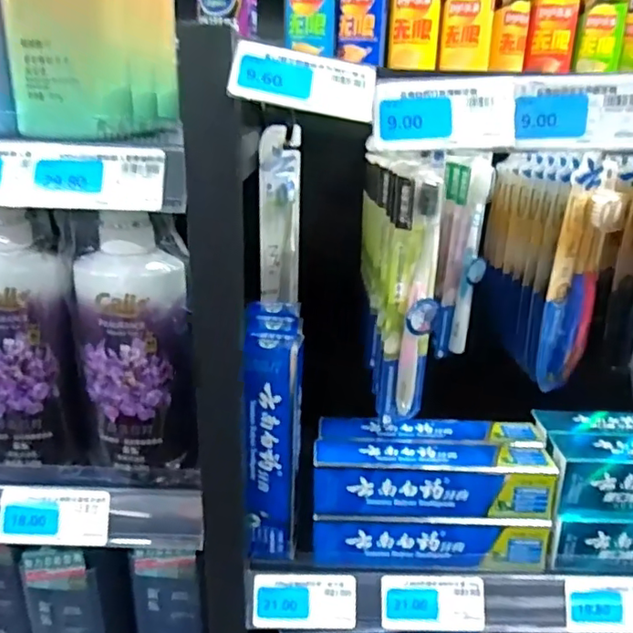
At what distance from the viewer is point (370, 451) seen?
456 mm

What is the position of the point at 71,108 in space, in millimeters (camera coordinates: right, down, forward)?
(-148, -125, 352)

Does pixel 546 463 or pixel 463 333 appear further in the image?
pixel 463 333

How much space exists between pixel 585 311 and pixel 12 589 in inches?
23.10

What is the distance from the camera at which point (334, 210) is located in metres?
0.665

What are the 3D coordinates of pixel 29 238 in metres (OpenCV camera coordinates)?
(-0.198, -0.054, 0.401)

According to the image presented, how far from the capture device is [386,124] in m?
0.341

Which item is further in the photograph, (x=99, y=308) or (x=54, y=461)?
(x=54, y=461)

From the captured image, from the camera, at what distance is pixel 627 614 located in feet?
1.507

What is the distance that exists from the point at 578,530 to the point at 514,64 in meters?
0.653

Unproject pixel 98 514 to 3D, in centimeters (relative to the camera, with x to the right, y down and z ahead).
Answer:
(-16.3, 14.8, 43.6)

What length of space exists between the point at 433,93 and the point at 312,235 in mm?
339

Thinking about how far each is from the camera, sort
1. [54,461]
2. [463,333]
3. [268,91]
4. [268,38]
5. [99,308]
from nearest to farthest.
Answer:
[268,91] < [99,308] < [54,461] < [463,333] < [268,38]

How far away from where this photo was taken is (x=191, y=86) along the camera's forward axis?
0.333m

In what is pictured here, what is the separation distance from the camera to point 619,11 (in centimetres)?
80.4

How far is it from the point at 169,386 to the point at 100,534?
12.4 centimetres

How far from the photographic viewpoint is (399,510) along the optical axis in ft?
1.483

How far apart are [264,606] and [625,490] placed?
0.967ft

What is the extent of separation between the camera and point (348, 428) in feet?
1.619

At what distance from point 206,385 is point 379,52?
1.876 ft

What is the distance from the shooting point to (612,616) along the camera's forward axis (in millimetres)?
459

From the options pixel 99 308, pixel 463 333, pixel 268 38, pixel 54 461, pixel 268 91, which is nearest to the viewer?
pixel 268 91
